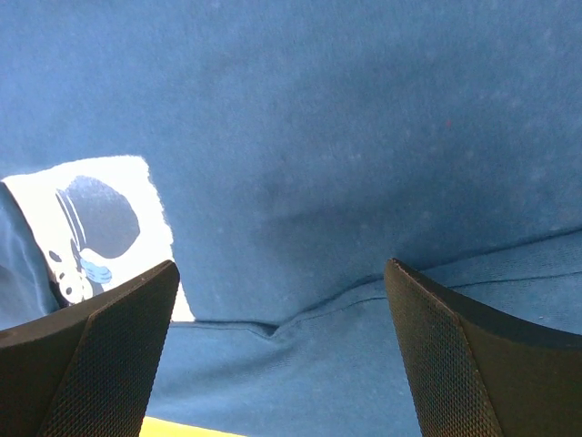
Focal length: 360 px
[request] What is the fingertip distance to the blue cloth at pixel (322, 140)? In meters, please.
[reply] 0.06 meters
